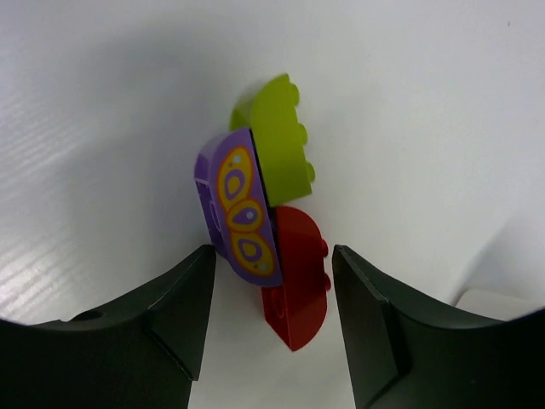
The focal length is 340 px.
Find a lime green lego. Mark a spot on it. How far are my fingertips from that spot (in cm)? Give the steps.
Where the fingertips would meet: pixel (272, 257), depth ≈ 14.9 cm
Lime green lego: pixel (269, 114), depth ≈ 12.3 cm
Forward = object depth - fingertip depth = 12.3 - 14.9 = -2.6 cm
Right of the fingertips ≈ -0.1 cm
Down from the fingertips ≈ -5.6 cm
Total distance = √(forward² + right² + down²) = √((-2.6)² + (-0.1)² + (-5.6)²) = 6.2 cm
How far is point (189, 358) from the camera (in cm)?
10.6
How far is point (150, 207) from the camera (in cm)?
13.9
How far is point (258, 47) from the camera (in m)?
0.148
